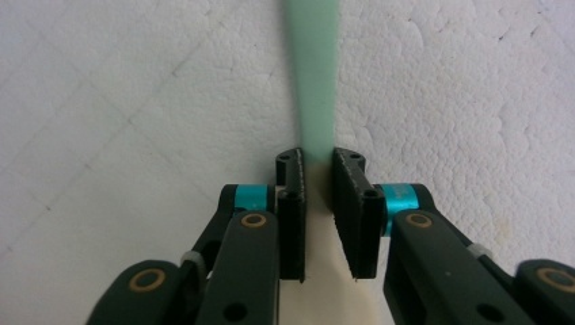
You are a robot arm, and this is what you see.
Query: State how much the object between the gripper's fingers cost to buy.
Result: Can't tell from the photo.
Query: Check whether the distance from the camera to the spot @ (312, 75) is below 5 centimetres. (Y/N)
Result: N
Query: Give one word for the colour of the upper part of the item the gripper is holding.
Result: Green
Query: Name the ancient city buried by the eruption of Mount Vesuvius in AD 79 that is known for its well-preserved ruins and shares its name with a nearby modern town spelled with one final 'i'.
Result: Pompeii
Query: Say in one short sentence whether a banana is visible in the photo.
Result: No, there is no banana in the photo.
